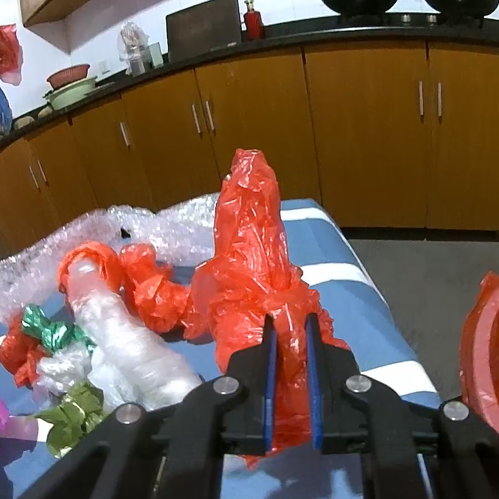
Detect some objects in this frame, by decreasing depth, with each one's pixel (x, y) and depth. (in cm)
clear plastic bag: [71, 365]; 20.4 cm
clear plastic bag: [130, 362]; 19.2 cm

